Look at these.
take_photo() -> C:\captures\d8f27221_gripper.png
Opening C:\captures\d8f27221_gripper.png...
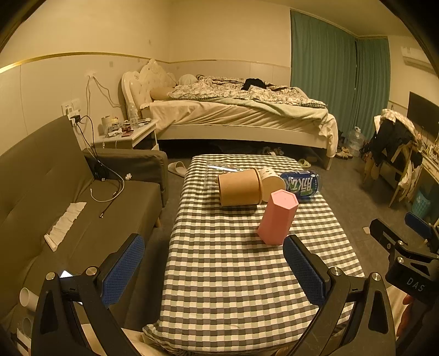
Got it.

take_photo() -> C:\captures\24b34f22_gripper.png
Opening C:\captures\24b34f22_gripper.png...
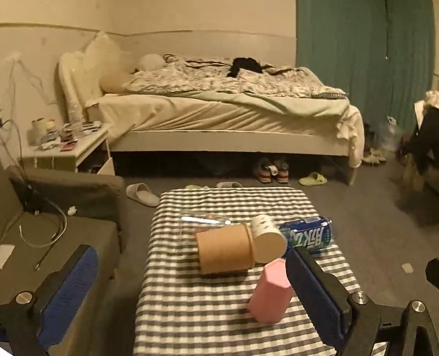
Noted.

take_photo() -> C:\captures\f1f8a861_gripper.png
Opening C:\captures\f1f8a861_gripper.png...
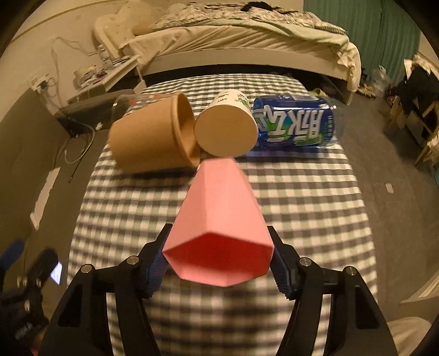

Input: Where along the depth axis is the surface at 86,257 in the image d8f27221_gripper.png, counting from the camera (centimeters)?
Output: 45.6 centimetres.
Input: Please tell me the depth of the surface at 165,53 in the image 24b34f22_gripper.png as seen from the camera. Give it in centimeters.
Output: 258.3 centimetres.
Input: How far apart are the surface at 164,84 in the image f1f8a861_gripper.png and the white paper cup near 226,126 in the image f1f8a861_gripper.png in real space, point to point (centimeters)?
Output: 29.4 centimetres.
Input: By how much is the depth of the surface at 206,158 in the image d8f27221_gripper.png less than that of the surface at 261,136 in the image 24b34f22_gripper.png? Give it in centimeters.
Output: 94.5 centimetres.
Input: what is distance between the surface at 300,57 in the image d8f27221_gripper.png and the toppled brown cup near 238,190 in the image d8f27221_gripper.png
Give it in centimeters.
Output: 322.9 centimetres.
